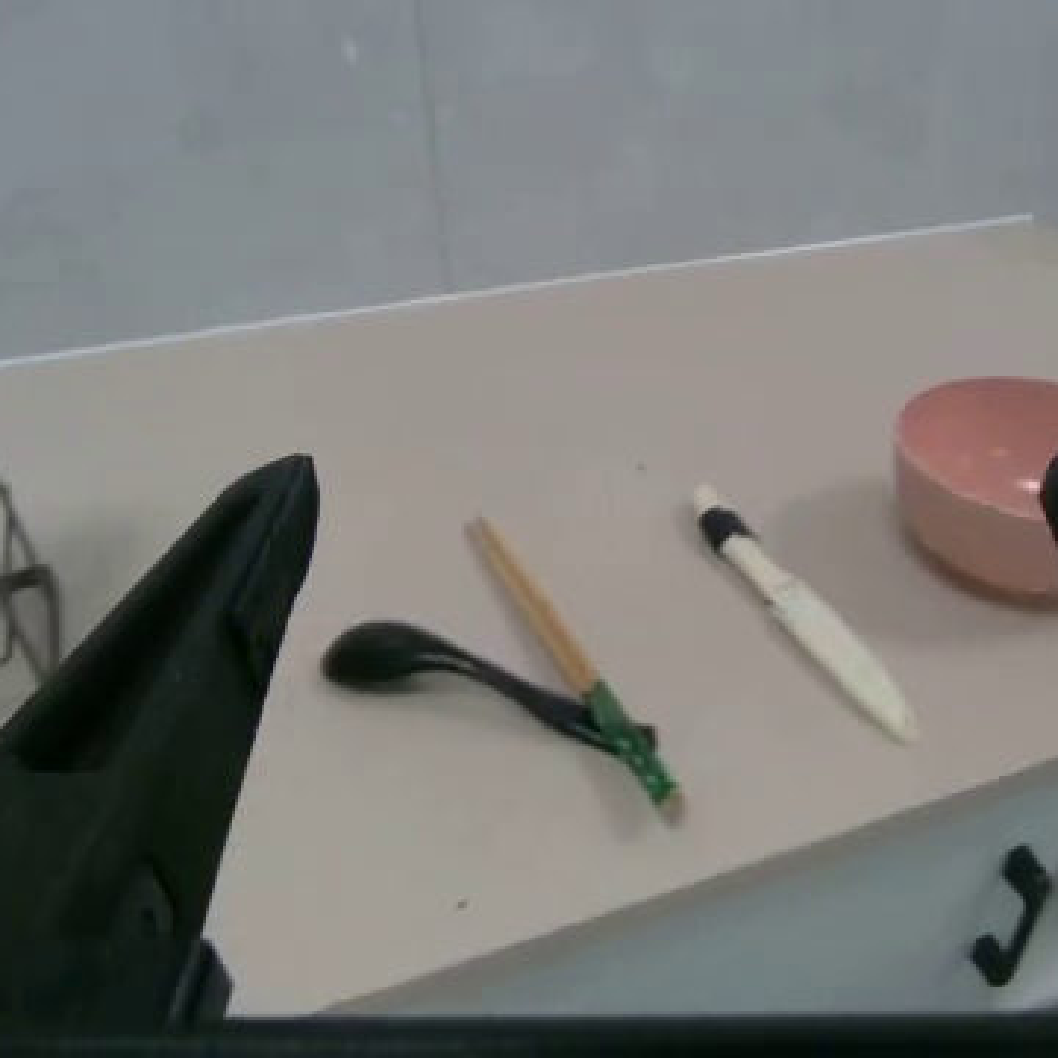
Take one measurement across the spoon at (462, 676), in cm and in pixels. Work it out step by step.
Actual span ≈ 12.1 cm
Opposite edges: (331, 644), (582, 706)
Span in the image = sqrt((582 - 331)^2 + (706 - 644)^2) = 259 px
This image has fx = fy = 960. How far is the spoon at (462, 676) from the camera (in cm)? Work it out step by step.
Depth = focal length * actual span / span in the image = 960 * 12.1 / 259 = 44.8 cm
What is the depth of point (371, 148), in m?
0.73
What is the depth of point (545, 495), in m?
0.58
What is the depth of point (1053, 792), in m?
0.46
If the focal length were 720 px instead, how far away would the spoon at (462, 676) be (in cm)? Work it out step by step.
Depth = focal length * actual span / span in the image = 720 * 12.1 / 259 = 33.6 cm
